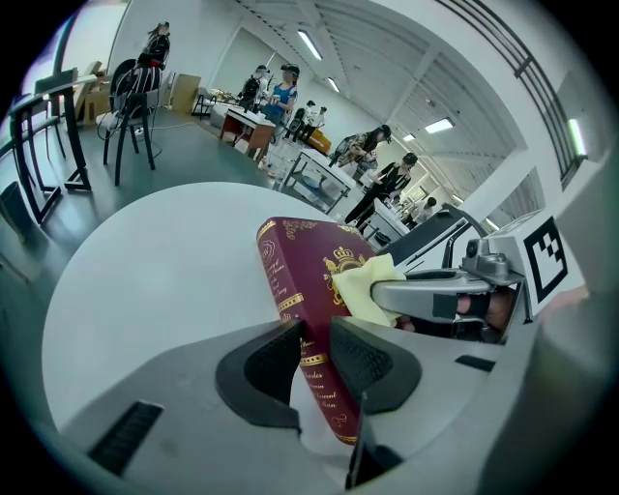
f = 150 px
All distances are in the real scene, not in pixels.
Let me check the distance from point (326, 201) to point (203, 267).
~68.8 in
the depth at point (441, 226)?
~35.0 in
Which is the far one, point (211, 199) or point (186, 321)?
Point (211, 199)
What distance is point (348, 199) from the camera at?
~143.8 in
